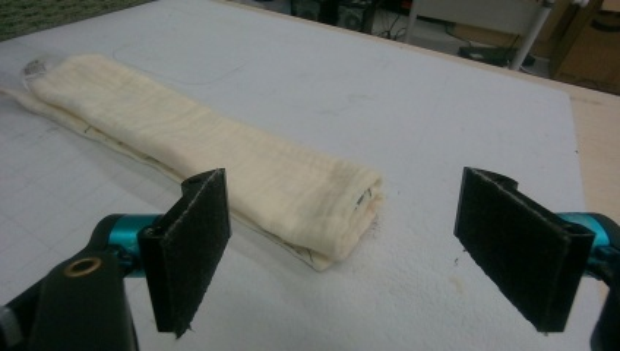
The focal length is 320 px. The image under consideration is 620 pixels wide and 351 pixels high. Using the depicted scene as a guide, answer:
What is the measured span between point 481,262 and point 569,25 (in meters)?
2.529

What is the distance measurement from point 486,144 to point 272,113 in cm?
18.7

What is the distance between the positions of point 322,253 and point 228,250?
55mm

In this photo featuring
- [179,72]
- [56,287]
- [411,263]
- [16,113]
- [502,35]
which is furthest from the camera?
[502,35]

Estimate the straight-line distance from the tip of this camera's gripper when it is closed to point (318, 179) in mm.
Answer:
94

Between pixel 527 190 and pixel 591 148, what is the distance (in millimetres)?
107

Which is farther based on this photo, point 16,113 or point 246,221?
point 16,113

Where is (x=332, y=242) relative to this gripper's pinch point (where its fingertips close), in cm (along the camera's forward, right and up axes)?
(4.8, 0.3, -2.7)

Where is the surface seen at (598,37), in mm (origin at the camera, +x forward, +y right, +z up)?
(1702, 1555, 740)

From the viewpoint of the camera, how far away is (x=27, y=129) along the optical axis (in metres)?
0.250

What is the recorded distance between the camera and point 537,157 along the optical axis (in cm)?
26.3

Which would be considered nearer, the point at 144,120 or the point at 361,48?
the point at 144,120

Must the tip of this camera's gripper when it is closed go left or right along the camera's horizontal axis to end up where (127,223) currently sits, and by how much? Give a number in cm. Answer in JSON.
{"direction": "left", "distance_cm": 5.3}

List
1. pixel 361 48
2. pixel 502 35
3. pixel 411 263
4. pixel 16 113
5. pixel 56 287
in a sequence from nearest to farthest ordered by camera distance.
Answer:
pixel 56 287, pixel 411 263, pixel 16 113, pixel 361 48, pixel 502 35

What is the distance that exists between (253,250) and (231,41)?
312 mm

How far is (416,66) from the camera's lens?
1.237 feet

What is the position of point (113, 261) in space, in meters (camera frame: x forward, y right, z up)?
(0.061, -0.038, -0.017)

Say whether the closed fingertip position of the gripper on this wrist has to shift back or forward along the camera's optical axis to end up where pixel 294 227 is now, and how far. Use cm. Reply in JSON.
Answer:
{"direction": "forward", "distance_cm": 5.9}

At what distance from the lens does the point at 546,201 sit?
0.741 feet

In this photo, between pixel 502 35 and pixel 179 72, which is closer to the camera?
pixel 179 72

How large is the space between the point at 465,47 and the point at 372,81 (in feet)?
7.228

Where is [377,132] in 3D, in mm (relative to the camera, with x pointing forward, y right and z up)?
(275, 59, 37)

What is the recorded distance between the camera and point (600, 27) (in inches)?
65.90

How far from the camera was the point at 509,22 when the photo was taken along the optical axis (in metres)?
1.593

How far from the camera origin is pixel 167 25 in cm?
43.0

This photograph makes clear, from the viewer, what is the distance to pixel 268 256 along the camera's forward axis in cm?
18.0

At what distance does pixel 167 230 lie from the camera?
6.6 centimetres
